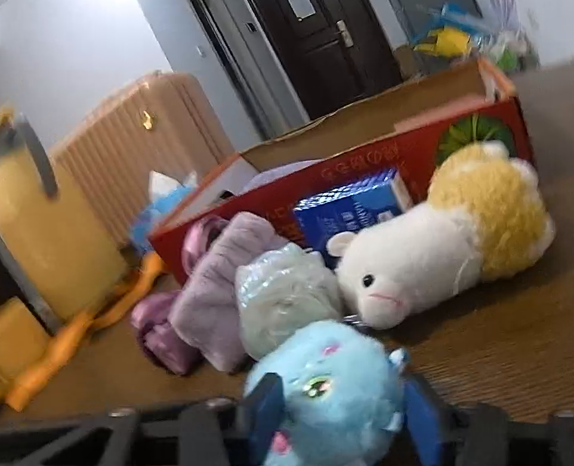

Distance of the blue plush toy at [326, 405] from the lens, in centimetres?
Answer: around 12.7 cm
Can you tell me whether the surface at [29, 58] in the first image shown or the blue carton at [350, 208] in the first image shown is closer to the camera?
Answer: the blue carton at [350, 208] in the first image shown
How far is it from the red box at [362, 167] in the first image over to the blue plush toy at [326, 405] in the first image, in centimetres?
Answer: around 20.3 cm
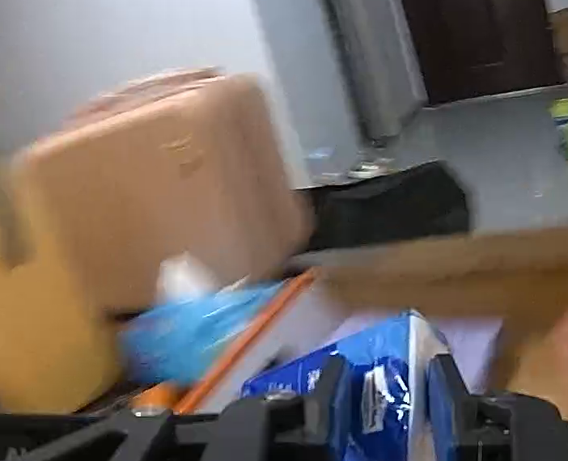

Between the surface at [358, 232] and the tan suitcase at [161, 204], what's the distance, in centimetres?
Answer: around 73.0 cm
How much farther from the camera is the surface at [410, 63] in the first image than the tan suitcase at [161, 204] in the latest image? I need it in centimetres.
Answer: 329.0 cm
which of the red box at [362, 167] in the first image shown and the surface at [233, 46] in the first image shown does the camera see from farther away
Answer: the surface at [233, 46] in the first image shown
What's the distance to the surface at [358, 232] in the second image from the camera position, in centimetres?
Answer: around 127.6 cm
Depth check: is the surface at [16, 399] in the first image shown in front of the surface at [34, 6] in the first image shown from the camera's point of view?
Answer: yes
